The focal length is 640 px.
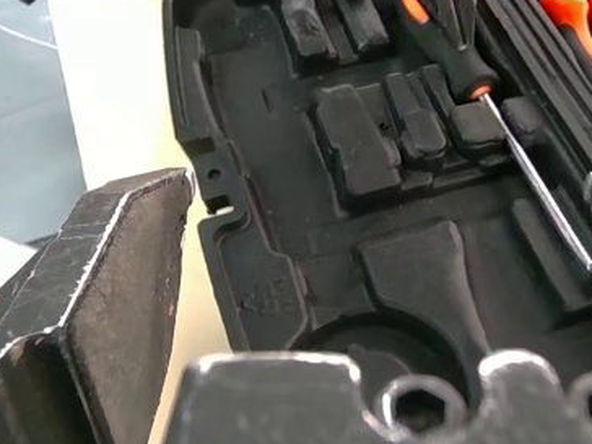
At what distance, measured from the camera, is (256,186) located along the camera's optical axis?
0.25m

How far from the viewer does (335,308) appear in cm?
21.3

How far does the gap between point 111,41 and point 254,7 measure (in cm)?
7.2

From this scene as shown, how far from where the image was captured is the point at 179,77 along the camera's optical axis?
260mm

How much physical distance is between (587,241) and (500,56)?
0.288 feet

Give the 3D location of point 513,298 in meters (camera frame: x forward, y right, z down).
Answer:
(0.212, 0.072, 0.025)

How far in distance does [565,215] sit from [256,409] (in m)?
0.20

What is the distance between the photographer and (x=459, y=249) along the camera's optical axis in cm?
21.3

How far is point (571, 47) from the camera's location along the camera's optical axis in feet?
0.84

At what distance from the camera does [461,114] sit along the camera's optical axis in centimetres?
24.1

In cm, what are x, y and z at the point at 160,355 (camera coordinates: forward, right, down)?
(8.7, -1.7, 1.7)

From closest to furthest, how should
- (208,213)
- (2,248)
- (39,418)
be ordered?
(39,418) < (208,213) < (2,248)

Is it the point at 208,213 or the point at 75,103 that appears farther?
the point at 75,103

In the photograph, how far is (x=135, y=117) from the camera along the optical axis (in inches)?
11.27

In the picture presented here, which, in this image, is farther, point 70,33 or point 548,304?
point 70,33

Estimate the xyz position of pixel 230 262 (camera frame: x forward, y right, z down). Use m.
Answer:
(0.218, -0.021, 0.013)

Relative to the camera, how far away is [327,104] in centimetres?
25.0

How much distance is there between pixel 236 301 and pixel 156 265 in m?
0.13

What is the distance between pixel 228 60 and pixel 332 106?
0.07 meters

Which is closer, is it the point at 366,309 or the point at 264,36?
the point at 366,309

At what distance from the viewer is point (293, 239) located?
238 millimetres

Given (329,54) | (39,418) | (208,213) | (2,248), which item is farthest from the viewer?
(2,248)

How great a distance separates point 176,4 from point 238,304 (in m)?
0.15
